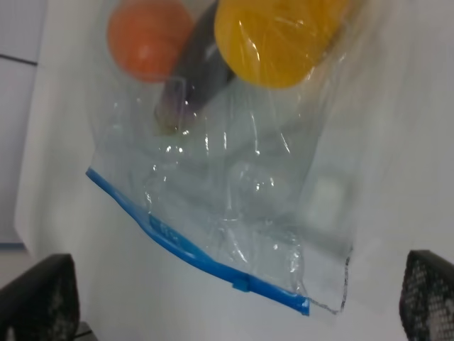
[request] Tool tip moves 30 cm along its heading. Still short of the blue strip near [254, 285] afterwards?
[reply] no
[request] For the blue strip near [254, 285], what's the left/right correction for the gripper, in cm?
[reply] Around 1.6 cm right.
